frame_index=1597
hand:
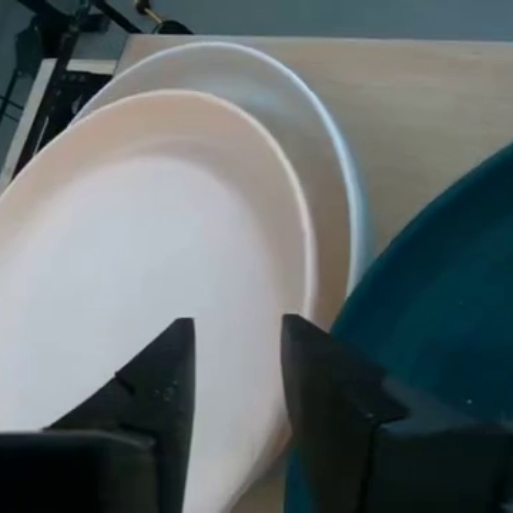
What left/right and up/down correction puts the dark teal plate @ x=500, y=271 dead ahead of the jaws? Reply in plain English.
6.7 cm to the right and 1.2 cm up in the gripper's own frame.
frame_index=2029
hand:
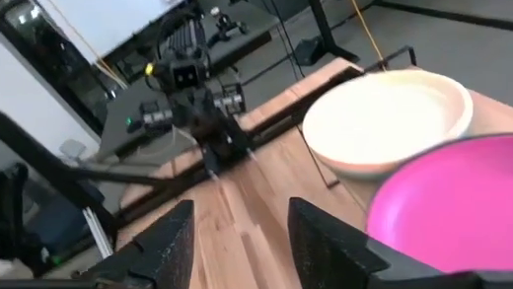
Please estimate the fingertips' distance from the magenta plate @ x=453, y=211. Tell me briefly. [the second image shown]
Looks like 29.4 cm.
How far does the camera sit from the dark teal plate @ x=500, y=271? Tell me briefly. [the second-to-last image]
Around 11.5 cm.
